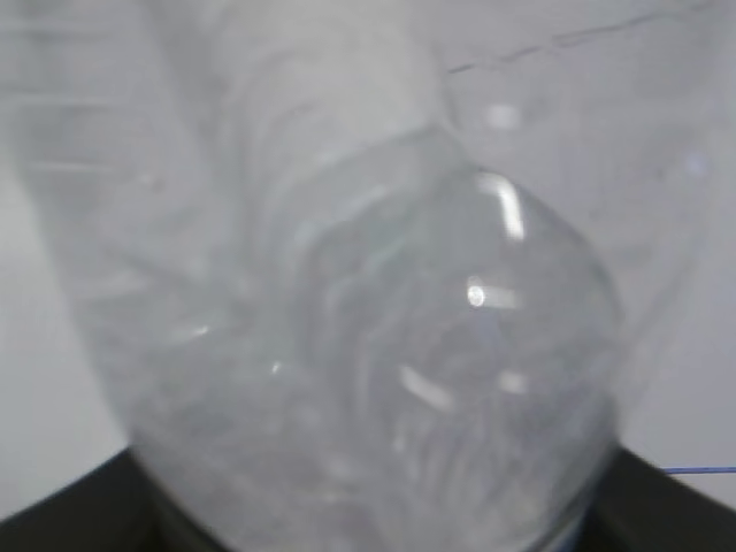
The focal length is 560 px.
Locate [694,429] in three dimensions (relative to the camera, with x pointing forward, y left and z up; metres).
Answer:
(0.358, -0.203, -0.110)

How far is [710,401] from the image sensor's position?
357mm

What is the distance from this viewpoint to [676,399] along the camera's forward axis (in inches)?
14.31

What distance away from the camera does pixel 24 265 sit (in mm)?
393

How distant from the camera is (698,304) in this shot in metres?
0.368

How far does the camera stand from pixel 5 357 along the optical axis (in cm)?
37.1

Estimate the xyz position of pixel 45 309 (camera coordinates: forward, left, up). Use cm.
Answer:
(40.4, 23.1, -4.0)

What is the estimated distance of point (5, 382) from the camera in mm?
368

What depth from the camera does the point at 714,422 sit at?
35.4cm

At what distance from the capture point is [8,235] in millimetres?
386

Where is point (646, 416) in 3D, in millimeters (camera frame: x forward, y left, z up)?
(368, -179, -105)

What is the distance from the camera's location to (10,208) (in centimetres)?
38.8
